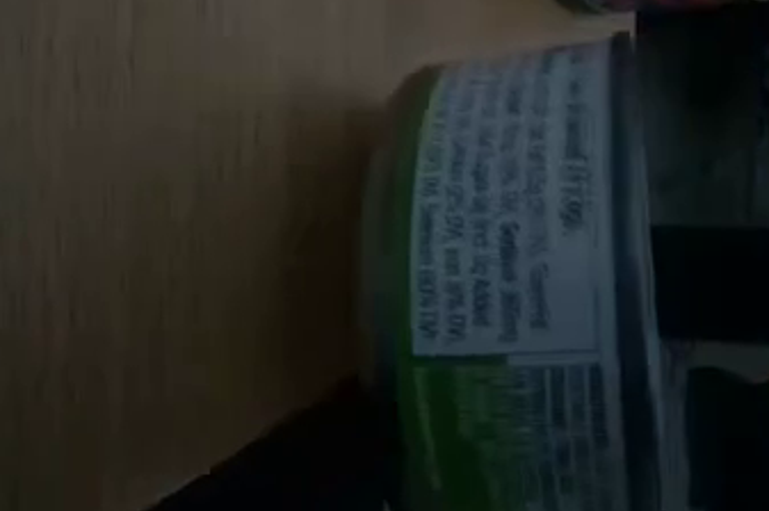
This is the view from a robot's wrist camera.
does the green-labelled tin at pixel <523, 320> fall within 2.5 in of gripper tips yep
